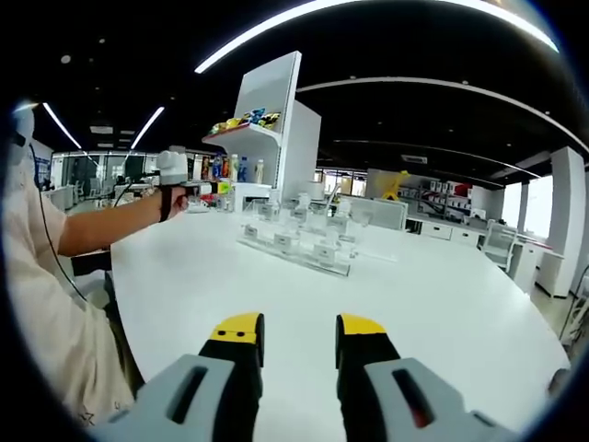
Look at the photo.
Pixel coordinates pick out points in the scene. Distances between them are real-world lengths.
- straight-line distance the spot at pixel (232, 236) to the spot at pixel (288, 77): 1.30 m
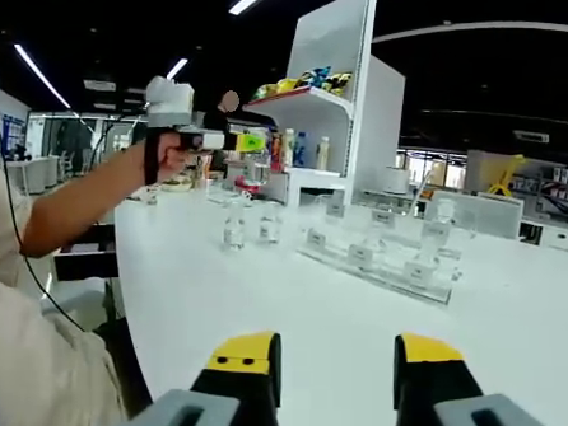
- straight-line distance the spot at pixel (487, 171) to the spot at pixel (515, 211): 1.68 m
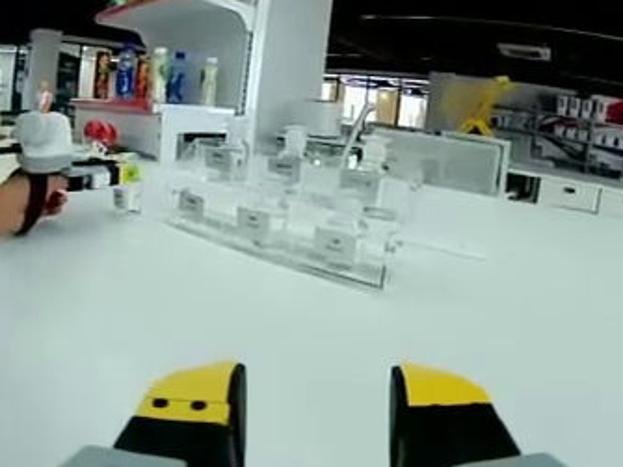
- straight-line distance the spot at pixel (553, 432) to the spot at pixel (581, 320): 0.20 m
